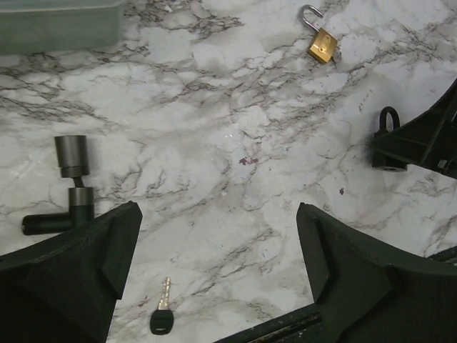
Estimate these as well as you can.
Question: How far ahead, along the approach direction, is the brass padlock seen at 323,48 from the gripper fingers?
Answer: 28.4 centimetres forward.

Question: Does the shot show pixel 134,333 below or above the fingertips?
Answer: In the shot, pixel 134,333 is below the fingertips.

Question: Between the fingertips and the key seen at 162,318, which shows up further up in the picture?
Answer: In the picture, the fingertips appear further up.

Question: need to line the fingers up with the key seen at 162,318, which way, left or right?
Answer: From what I can see, left.

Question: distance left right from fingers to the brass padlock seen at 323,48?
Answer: Around 12.9 centimetres to the right.

